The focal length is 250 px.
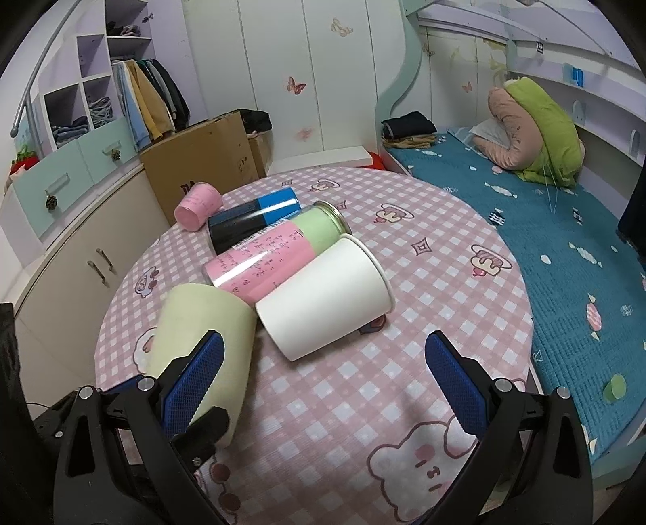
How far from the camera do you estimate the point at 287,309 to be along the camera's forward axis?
0.533 ft

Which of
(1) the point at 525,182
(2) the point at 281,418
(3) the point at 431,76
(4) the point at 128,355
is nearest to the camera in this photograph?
(2) the point at 281,418

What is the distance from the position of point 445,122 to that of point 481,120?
32.9 cm

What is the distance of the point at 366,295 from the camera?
167 mm

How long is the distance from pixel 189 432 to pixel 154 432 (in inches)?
2.24

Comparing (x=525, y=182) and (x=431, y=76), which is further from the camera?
(x=431, y=76)

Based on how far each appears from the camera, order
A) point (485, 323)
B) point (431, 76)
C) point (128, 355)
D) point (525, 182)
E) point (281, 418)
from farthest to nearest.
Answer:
point (431, 76)
point (525, 182)
point (128, 355)
point (485, 323)
point (281, 418)

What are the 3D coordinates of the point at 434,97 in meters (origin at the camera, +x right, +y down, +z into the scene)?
(0.762, -1.128, 1.295)

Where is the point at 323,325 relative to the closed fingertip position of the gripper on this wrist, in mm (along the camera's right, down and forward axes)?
(0, 6, 37)

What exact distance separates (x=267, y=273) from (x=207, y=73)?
1676mm

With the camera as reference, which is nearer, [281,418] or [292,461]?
[292,461]

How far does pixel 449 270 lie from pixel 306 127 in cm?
153.3

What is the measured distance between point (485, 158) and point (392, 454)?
5.011 ft

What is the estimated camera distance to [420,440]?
0.123 metres

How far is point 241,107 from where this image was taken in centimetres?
132.0

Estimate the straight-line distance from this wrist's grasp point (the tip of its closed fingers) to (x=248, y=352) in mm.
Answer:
68

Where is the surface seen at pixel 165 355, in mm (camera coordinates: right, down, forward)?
(-95, 56, 122)

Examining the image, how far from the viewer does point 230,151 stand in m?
0.910

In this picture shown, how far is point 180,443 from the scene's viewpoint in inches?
3.03

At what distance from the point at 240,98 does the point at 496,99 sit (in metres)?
1.561

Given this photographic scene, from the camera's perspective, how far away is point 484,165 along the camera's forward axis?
106.1 cm

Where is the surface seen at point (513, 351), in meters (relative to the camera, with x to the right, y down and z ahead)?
(0.156, 0.072, 0.149)

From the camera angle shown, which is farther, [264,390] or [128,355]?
[128,355]

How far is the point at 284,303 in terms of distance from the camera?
0.164 metres

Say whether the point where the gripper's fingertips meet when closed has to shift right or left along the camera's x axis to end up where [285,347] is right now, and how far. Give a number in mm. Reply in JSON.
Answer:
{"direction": "left", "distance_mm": 26}

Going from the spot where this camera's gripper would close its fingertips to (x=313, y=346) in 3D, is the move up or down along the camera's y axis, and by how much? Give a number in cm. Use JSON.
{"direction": "down", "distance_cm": 2.3}

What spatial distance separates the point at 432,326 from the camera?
7.43 inches
